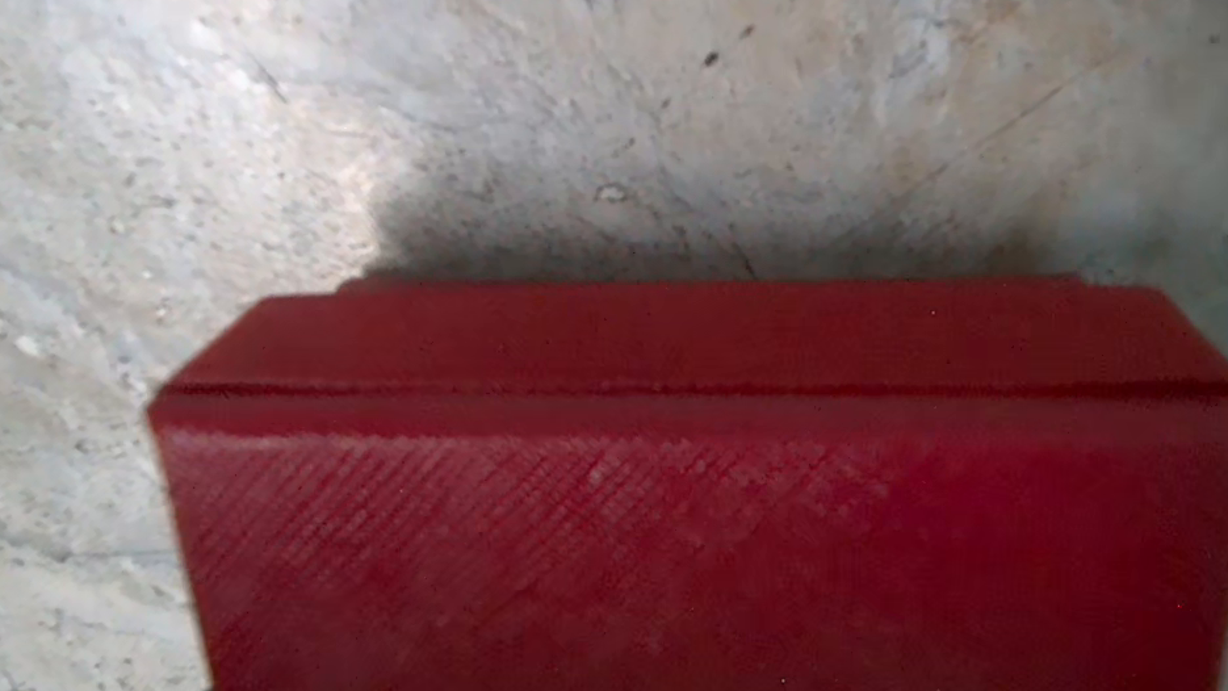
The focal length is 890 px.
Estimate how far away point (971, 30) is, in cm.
8.9
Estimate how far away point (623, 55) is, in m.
0.091
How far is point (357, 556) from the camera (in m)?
0.071
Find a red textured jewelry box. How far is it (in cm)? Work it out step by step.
Position in the image: (701, 573)
Endpoints: (206, 655), (1222, 655)
Span in pixels = 1222 - 206 = 1016 px
Physical span ≈ 8.4 cm
Depth = focal length * physical span / span in pixels = 890 * 8.4 / 1016 = 7.4 cm
